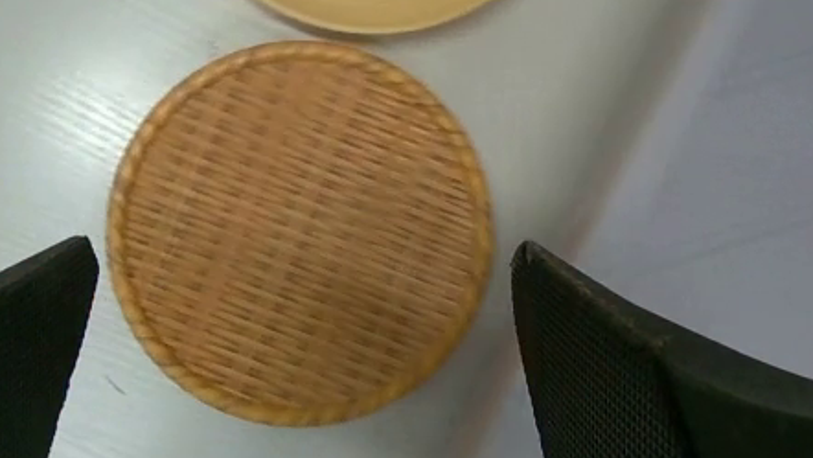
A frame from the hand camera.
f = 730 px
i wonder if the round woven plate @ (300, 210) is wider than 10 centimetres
yes
